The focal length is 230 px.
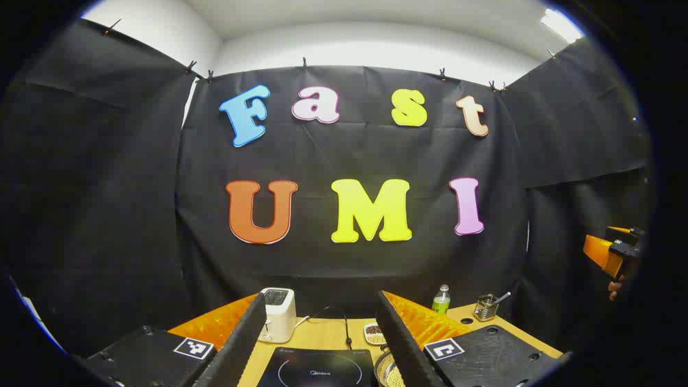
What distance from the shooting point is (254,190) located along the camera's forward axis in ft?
2.980

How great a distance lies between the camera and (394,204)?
0.951 metres

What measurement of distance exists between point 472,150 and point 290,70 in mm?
1134

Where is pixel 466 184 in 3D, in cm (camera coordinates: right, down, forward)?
(60.8, -5.6, 97.3)

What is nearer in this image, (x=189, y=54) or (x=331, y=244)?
(x=331, y=244)

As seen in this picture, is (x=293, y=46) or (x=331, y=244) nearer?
(x=331, y=244)

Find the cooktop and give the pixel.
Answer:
(317, 383)

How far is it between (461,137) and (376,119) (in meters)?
0.474

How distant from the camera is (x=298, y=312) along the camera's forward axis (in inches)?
32.66

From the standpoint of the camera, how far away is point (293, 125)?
3.254 ft

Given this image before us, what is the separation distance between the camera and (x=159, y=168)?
2.350ft

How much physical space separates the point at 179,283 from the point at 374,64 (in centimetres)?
174.1

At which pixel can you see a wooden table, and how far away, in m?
(329,335), 0.631 m

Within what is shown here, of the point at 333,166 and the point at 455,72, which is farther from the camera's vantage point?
the point at 455,72

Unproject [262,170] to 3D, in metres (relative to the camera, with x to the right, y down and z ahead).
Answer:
(-0.362, -0.120, 0.939)

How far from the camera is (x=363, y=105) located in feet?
3.416

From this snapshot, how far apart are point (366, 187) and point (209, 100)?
1000 mm

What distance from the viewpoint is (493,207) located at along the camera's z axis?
0.947m

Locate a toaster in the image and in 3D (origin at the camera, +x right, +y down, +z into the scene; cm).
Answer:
(279, 313), at (-18.3, 40.0, 54.0)

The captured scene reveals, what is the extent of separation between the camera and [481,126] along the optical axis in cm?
105.6
